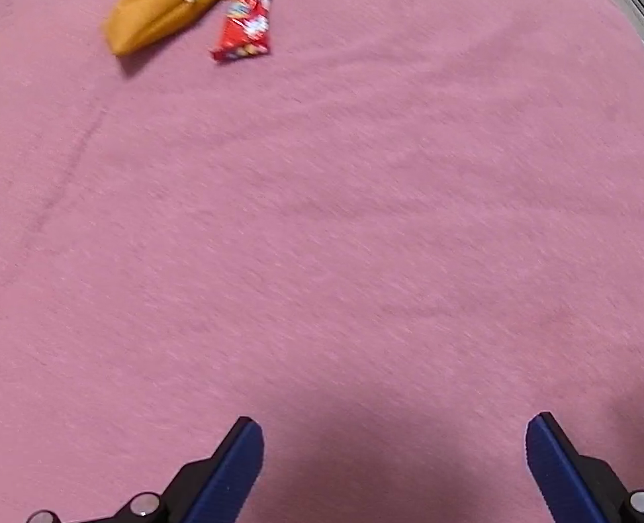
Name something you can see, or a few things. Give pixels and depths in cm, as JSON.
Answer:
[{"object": "mustard drawstring pouch", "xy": [162, 7], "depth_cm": 29.5}, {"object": "red snack wrapper", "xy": [243, 23], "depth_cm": 30.8}, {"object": "pink bed cover", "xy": [361, 217], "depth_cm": 26.6}]

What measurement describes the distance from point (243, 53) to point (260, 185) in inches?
5.15

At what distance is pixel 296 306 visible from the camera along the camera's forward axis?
24.6 cm

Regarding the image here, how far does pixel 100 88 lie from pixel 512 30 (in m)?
0.40

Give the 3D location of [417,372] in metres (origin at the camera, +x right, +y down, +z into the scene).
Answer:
(0.057, 0.066, 0.231)

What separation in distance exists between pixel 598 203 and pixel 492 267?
0.12 m

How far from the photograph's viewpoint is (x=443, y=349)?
0.24 meters

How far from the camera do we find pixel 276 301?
0.25 meters

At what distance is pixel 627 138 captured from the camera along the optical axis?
301 millimetres

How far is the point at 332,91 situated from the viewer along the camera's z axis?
301 millimetres

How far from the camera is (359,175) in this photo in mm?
276

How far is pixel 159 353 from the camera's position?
237 mm

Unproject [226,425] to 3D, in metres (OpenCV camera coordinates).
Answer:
(-0.060, 0.094, 0.223)

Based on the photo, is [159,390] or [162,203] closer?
[159,390]

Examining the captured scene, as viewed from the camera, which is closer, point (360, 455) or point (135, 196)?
point (360, 455)

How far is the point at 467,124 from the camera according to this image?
0.957 ft

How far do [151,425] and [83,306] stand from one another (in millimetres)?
96

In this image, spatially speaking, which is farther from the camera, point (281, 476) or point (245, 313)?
point (245, 313)
